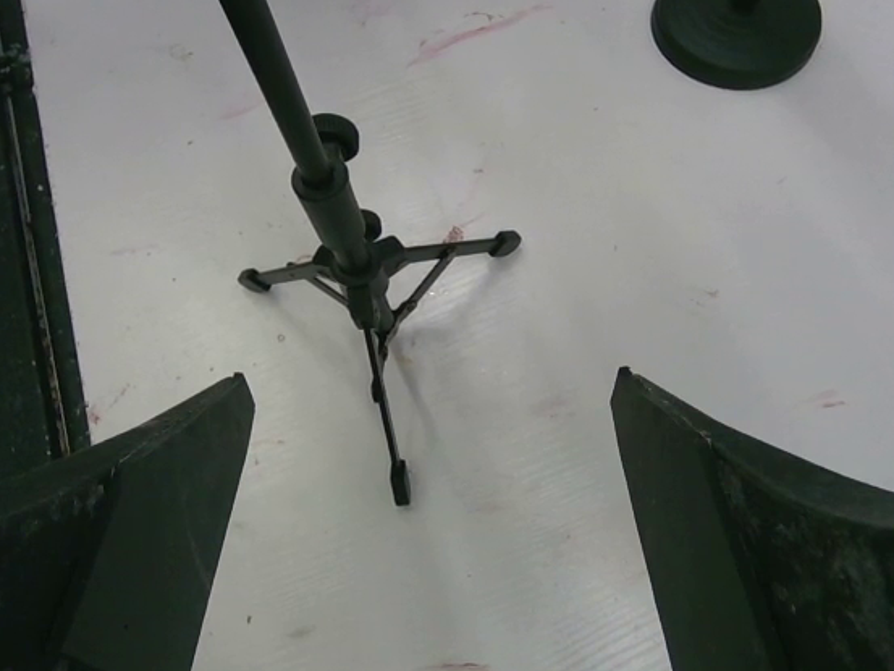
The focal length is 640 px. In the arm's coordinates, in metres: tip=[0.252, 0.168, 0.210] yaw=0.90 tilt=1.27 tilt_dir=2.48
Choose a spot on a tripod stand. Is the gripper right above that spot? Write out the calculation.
Tripod stand: at (353, 264)
Where the gripper would land: (459, 490)
Gap right in the image ≈ -0.039 m
Gap up in the image ≈ 0.078 m
Image right, in the arm's axes = (cos(yaw), sin(yaw)) = (cos(0.90), sin(0.90)) = (0.622, 0.783)
Image up, in the arm's axes = (-sin(yaw), cos(yaw)) = (-0.783, 0.622)
Move = gap right × image right + gap up × image up = -0.039 × (0.622, 0.783) + 0.078 × (-0.783, 0.622) = (-0.085, 0.018) m
Goal = tip + move = (0.252, 0.168) + (-0.085, 0.018) = (0.167, 0.186) m
Length of the move = √((-0.085)² + 0.018²) = 0.087 m
Lined up (within 0.02 m)? 0.087 ≥ 0.02, so no
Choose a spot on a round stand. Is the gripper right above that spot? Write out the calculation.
Round stand: at (723, 46)
Where the gripper would land: (459, 490)
Gap right in the image ≈ 0.177 m
Gap up in the image ≈ 0.274 m
Image right, in the arm's axes = (cos(yaw), sin(yaw)) = (cos(0.90), sin(0.90)) = (0.622, 0.783)
Image up, in the arm's axes = (-sin(yaw), cos(yaw)) = (-0.783, 0.622)
Move = gap right × image right + gap up × image up = 0.177 × (0.622, 0.783) + 0.274 × (-0.783, 0.622) = (-0.104, 0.309) m
Goal = tip + move = (0.252, 0.168) + (-0.104, 0.309) = (0.148, 0.477) m
Length of the move = √((-0.104)² + 0.309²) = 0.326 m
Lined up (within 0.02 m)? 0.326 ≥ 0.02, so no
